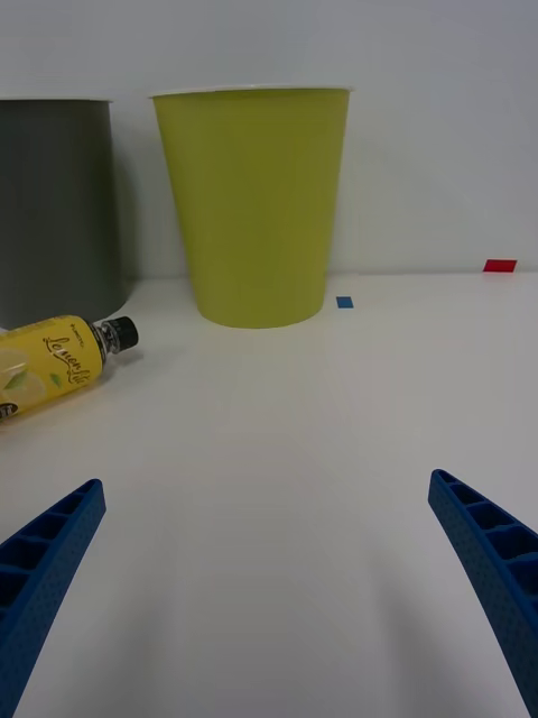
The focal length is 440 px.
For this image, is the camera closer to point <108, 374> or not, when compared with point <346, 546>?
Nope.

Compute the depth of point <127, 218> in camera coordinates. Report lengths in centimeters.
Looks like 60.5 centimetres.

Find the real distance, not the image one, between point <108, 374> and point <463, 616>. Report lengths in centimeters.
About 33.6 centimetres apart.

